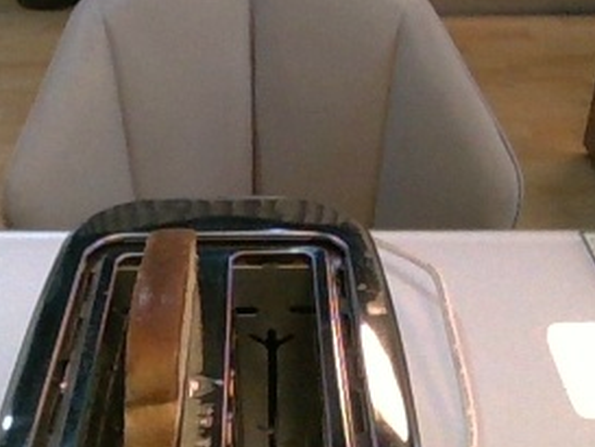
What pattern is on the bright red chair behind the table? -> The chair is plain grey, not red.
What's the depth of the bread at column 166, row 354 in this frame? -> Around 29.9 cm
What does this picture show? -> A shiny, dark two-slot toaster with a slice of bread in its left slot sits on a white table, with a grey chair behind it.
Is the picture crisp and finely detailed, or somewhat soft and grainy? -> Somewhat soft and grainy.
